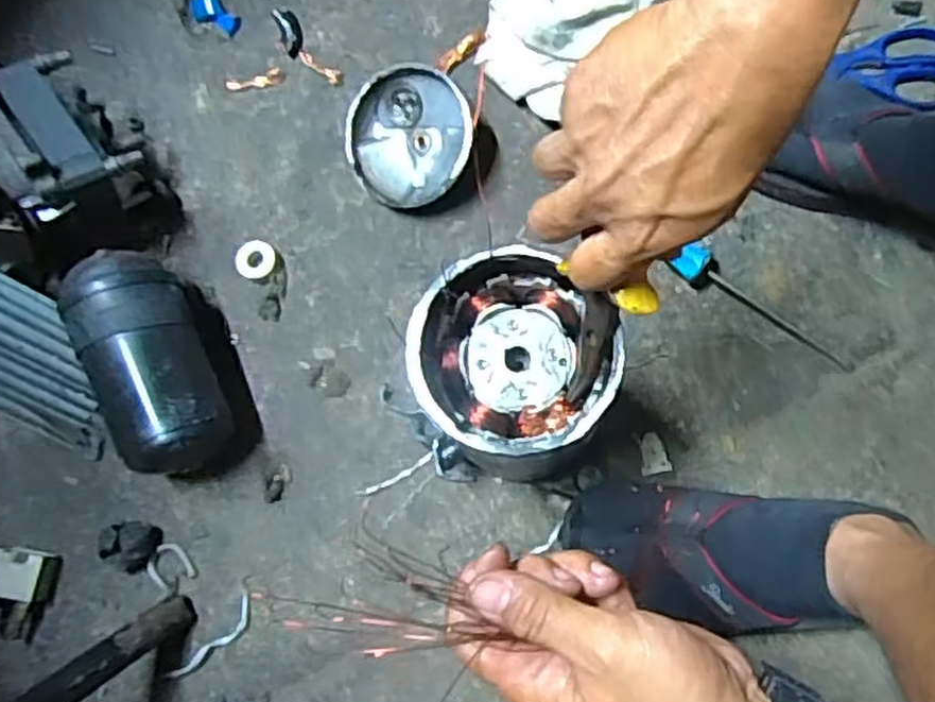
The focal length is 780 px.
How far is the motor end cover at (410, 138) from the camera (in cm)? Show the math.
Endpoints: (410, 64), (410, 213)
Real size ~ 11.8 cm
Apparent size = 213 - 64 = 149 px
Depth = focal length * real size / apparent size = 780 * 11.8 / 149 = 61.8 cm
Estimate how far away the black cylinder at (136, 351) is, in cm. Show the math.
Endpoints: (102, 251), (194, 476)
Real size ~ 17.6 cm
Apparent size = sqrt((194 - 102)**2 + (476 - 251)**2) = 243 px
Depth = focal length * real size / apparent size = 780 * 17.6 / 243 = 56.5 cm
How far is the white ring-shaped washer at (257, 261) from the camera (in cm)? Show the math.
Endpoints: (234, 261), (281, 261)
Real size ~ 3.8 cm
Apparent size = 281 - 234 = 47 px
Depth = focal length * real size / apparent size = 780 * 3.8 / 47 = 63.1 cm
